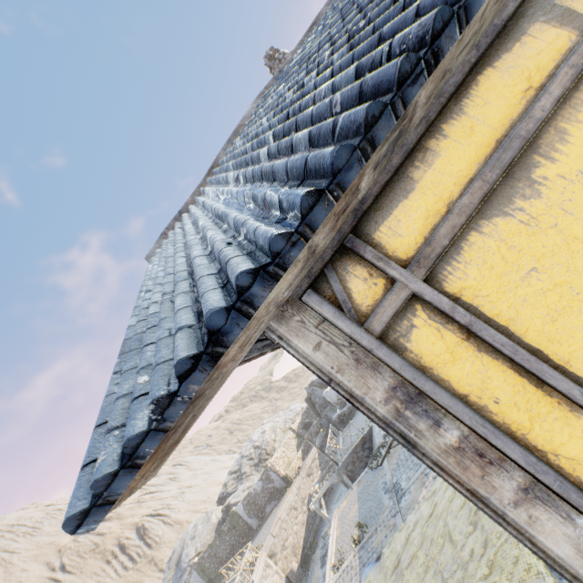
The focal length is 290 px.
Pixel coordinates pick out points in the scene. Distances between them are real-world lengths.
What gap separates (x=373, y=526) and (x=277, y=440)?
32.1 meters

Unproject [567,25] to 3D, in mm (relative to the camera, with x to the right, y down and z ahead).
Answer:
(1431, -1374, 1509)

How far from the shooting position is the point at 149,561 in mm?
48688

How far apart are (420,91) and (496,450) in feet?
5.41

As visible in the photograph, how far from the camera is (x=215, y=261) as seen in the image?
171 cm

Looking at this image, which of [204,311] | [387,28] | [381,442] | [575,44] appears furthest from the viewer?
[381,442]

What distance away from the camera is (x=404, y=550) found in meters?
3.88

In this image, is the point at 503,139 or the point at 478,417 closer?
the point at 478,417

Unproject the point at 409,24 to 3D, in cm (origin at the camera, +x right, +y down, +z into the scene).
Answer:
(50, -112, 123)

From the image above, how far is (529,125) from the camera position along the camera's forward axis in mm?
1476

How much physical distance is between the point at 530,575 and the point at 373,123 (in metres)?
3.62

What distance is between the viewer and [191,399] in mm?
1201

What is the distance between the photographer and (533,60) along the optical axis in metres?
1.53

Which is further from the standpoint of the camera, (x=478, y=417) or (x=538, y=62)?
(x=538, y=62)

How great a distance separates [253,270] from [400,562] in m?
4.79

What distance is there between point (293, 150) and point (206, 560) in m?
41.9

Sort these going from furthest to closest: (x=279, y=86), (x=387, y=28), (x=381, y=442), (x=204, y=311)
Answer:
(x=381, y=442)
(x=279, y=86)
(x=387, y=28)
(x=204, y=311)

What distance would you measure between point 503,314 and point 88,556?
82360 mm

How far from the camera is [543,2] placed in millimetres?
1542

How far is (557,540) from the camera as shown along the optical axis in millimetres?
1331

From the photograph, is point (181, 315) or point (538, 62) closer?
point (181, 315)

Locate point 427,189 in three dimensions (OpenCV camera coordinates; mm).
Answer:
(737, -550, 1577)

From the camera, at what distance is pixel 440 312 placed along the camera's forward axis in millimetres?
1512
